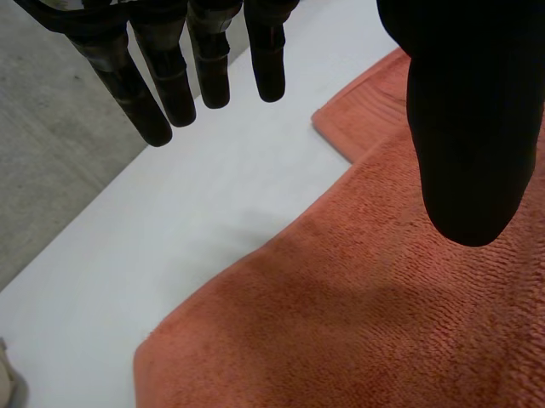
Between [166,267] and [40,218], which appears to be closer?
[166,267]

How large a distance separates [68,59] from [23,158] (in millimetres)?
170

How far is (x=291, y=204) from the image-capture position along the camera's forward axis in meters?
0.29

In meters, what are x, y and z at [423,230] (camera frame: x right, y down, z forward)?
(0.088, 0.014, 0.195)

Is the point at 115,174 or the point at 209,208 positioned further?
the point at 115,174

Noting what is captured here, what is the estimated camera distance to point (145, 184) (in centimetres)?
49.3

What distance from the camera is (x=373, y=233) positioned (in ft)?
0.70

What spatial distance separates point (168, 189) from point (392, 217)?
12.21 inches

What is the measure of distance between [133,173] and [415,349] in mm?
514

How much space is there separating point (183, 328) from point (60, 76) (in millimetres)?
481

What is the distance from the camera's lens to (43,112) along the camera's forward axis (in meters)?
0.51

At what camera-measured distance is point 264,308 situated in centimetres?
21.5

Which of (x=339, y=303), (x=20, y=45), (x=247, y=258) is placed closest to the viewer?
(x=339, y=303)

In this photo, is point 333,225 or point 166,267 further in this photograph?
point 166,267

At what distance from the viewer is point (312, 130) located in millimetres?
358

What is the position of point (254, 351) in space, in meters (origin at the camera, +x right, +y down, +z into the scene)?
(-0.011, 0.086, 0.197)

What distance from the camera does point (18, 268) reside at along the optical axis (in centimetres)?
50.3

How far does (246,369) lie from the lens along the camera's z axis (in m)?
0.19

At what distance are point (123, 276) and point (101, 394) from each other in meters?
0.12

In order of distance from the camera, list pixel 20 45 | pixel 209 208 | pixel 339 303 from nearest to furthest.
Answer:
pixel 339 303 < pixel 209 208 < pixel 20 45

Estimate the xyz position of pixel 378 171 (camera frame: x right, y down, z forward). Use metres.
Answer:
(0.080, -0.027, 0.253)

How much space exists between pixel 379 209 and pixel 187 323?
0.16 m

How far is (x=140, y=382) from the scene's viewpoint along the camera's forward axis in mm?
225
